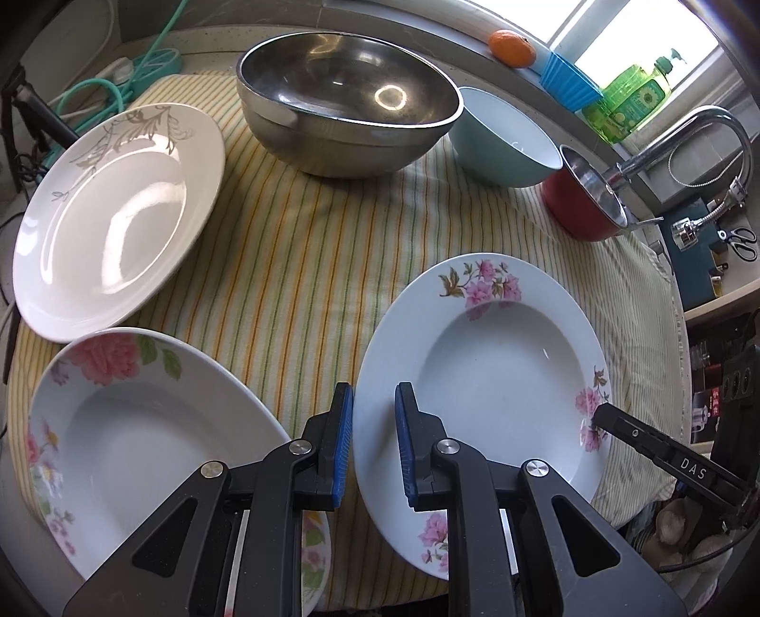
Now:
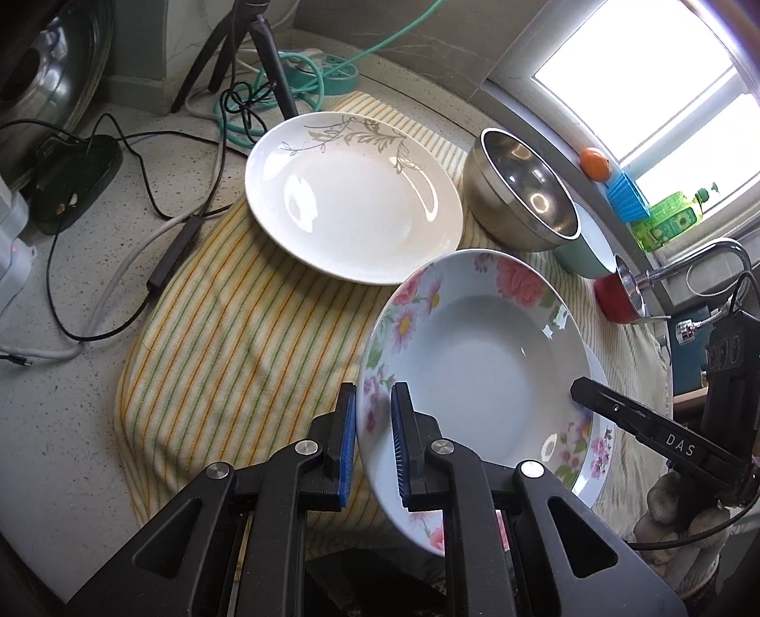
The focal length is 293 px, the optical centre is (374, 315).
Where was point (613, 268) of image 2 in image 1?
[558, 164]
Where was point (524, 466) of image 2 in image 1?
on the gripper
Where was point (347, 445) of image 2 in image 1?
on the gripper
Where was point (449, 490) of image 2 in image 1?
on the gripper
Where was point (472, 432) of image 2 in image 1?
hidden
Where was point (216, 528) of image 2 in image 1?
on the gripper
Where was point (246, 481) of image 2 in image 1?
on the gripper
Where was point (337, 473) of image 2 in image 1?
on the gripper
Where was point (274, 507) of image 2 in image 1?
on the gripper
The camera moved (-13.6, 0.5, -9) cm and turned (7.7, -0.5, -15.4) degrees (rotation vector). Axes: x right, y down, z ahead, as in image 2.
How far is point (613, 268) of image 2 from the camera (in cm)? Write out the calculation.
Match in image 1: (558, 164)
Lens distortion: too large to triangulate
Depth ≈ 29.0 cm
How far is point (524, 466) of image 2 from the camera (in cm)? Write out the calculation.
Match in image 1: it moves with the camera, so can't triangulate
Depth ≈ 6.6 cm
